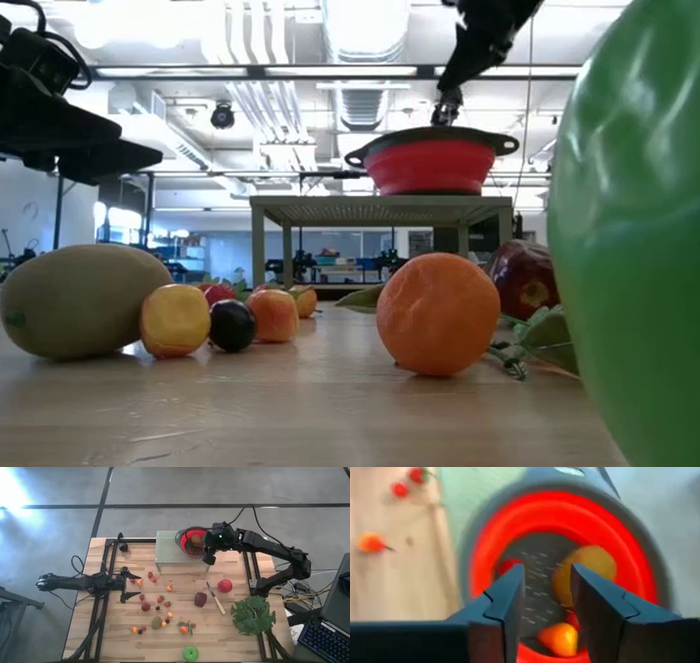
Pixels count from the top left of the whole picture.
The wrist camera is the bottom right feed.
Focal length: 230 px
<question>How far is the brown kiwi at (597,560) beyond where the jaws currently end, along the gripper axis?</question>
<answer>11.7 cm.</answer>
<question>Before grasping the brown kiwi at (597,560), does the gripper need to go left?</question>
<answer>No.</answer>
